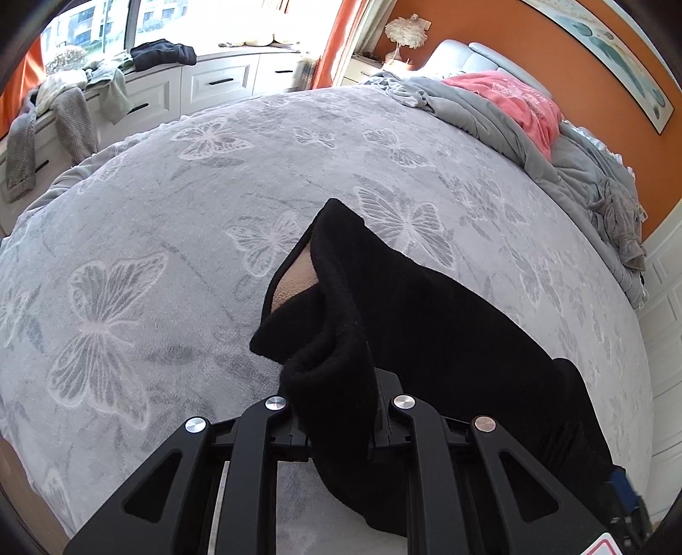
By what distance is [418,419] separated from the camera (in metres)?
0.070

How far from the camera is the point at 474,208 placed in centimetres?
37.7

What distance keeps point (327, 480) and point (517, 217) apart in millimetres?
561

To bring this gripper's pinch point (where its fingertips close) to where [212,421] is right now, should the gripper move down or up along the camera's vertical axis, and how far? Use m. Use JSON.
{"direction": "down", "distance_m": 0.045}

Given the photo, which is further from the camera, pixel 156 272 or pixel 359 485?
pixel 156 272

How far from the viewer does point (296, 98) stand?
0.414 metres

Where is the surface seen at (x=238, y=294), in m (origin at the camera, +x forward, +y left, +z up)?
(0.178, 0.074, -0.005)

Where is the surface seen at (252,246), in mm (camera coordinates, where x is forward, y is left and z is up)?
(203, 73, 32)

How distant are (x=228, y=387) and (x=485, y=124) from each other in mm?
1010

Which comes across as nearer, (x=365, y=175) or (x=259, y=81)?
(x=365, y=175)

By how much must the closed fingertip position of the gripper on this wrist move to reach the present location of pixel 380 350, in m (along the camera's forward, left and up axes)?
(0.029, -0.024, -0.005)

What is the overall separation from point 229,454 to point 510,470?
83 mm

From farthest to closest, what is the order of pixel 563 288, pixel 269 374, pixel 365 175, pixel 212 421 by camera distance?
pixel 563 288 > pixel 365 175 > pixel 269 374 > pixel 212 421

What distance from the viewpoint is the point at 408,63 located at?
1.226 m

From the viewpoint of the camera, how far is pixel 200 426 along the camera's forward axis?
6.3cm

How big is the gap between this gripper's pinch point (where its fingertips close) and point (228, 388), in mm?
77

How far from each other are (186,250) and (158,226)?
0.042 meters

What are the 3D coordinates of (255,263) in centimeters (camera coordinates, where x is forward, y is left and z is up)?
(19.6, 6.7, 1.8)

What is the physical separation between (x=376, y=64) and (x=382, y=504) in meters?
2.009

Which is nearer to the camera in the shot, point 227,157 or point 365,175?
point 227,157

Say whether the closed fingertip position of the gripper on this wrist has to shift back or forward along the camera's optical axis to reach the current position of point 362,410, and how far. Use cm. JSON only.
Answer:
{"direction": "back", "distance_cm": 5.5}

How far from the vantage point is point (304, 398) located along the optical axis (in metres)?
0.074

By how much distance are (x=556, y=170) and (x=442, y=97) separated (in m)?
0.600

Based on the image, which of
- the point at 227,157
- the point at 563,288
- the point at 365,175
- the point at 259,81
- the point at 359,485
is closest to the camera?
the point at 359,485

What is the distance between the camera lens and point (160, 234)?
0.591ft

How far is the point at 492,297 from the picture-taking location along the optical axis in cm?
27.0

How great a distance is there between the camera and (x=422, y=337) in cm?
17.5
